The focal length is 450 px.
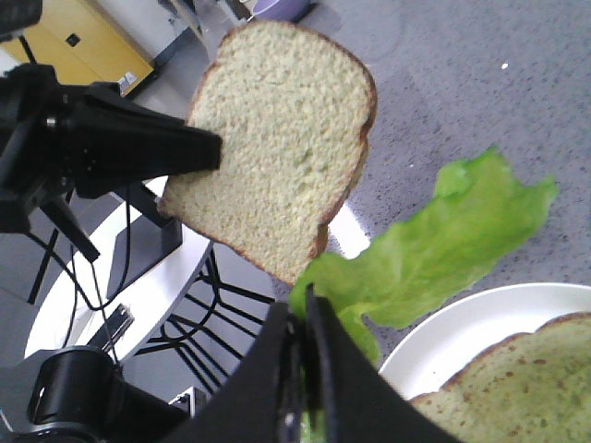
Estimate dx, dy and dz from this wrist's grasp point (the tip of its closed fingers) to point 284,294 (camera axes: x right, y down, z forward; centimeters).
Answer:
(-1.0, 4.1, 27.9)

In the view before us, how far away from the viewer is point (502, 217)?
166 mm

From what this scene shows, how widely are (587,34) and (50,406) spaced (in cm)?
56.4

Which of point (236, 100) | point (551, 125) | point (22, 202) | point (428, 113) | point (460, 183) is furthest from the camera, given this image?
point (428, 113)

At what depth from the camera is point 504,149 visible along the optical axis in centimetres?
34.7

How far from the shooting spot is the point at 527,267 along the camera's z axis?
276 millimetres

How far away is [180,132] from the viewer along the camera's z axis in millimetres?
258

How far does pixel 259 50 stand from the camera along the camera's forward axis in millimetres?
248

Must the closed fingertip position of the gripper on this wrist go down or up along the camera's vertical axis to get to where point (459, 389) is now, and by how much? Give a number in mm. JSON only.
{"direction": "down", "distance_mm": 57}

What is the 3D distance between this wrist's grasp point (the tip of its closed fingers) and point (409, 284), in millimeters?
56

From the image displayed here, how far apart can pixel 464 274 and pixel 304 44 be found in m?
0.14

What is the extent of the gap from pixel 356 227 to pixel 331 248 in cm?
2.8

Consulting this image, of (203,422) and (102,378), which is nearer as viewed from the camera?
(203,422)

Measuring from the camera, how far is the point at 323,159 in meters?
0.25

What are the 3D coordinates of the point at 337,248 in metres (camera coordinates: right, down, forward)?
(0.039, 0.033, 0.390)

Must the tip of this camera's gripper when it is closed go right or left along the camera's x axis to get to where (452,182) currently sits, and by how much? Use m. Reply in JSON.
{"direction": "right", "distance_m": 0.058}

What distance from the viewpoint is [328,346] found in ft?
0.29

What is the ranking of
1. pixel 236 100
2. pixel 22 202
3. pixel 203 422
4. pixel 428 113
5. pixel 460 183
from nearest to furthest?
pixel 203 422, pixel 460 183, pixel 22 202, pixel 236 100, pixel 428 113

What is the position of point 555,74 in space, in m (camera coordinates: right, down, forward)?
(0.209, -0.108, 0.364)

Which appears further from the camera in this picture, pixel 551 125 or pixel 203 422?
pixel 551 125

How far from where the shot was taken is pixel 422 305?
16.4cm

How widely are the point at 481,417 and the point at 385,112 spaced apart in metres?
0.33

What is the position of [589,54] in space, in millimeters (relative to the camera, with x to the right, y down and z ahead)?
(230, -121, 355)

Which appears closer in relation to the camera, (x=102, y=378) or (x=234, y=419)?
(x=234, y=419)

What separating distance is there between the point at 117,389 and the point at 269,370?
0.45 metres

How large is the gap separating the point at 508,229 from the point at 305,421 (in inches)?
4.20

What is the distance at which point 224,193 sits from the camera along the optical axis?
269 mm
